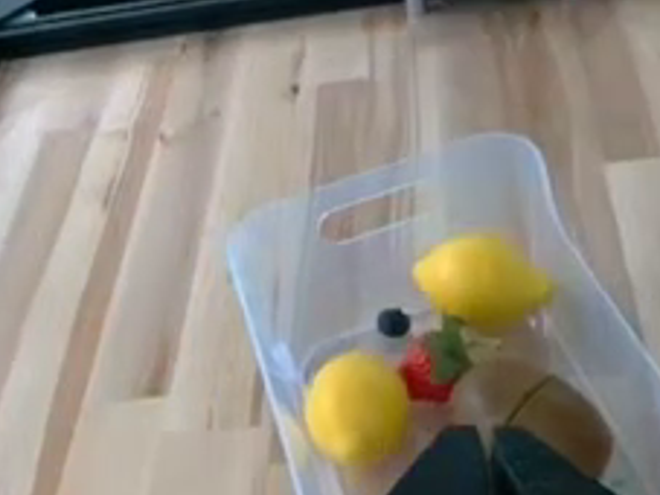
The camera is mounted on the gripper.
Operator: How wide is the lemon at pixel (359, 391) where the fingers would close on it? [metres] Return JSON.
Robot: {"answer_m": 0.040}
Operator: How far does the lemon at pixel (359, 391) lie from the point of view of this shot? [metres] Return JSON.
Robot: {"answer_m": 0.374}
